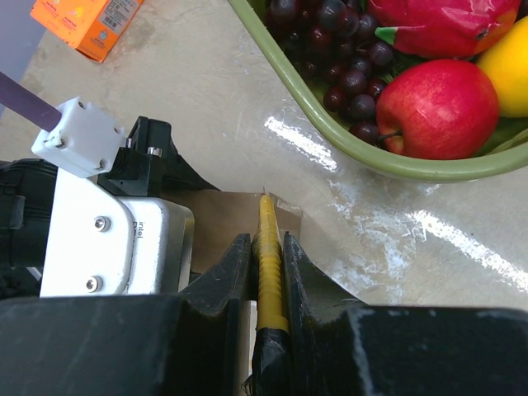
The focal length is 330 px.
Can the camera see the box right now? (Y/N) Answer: Y
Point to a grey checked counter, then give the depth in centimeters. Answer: I'd need a view that shows the grey checked counter, and this one doesn't.
